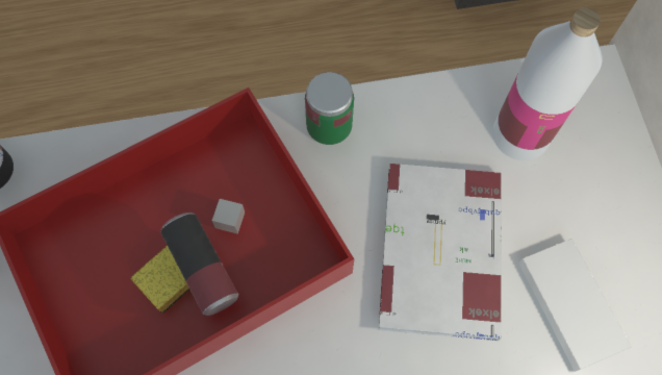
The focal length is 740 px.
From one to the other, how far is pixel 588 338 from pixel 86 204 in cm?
73.2

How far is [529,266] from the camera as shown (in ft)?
3.384

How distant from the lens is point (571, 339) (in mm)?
996

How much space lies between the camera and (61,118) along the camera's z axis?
181.2 centimetres

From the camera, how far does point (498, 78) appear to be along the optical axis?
1168 mm

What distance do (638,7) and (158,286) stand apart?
0.810 meters

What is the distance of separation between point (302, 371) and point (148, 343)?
214 mm

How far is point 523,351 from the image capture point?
1015mm

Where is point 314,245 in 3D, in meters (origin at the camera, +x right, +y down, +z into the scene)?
(-0.023, 0.083, 1.064)

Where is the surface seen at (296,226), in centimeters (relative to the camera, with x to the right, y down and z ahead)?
(-5.1, 5.7, 107.4)

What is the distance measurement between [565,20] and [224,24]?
893mm

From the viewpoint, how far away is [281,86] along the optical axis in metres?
1.847

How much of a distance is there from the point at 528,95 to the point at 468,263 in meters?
0.246

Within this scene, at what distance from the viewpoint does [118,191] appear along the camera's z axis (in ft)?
3.585

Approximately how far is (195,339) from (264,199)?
222mm

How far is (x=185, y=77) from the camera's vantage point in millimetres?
1855

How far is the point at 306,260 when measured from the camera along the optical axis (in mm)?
1056

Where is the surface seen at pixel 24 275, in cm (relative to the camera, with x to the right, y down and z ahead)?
(-41.8, 12.0, 100.7)
